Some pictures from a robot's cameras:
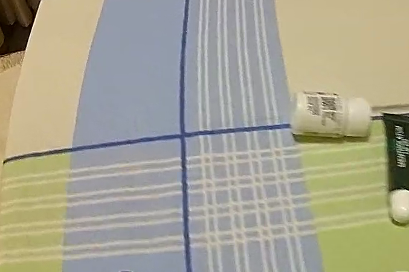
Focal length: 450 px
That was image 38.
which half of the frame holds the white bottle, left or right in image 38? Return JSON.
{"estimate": "right"}
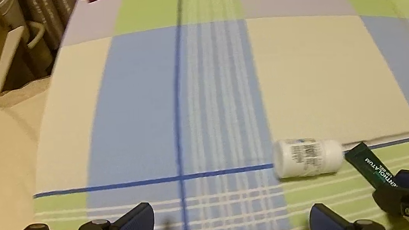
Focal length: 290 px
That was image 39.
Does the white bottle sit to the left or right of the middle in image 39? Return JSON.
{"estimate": "right"}
